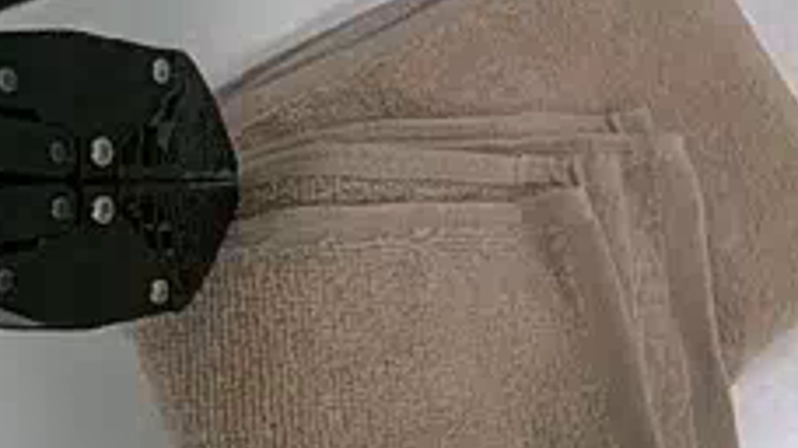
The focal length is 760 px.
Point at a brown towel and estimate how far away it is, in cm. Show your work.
Pixel: (393, 369)
Edges: (169, 423), (644, 390)
Size in pixels = √((644 - 169)² + (423 - 390)²) = 476 px
Real size ≈ 14.7 cm
Distance = focal length · real size / size in pixels = 760 · 14.7 / 476 = 23.5 cm
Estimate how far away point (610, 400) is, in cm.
25.2
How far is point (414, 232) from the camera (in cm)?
23.6
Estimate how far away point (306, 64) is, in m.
0.242
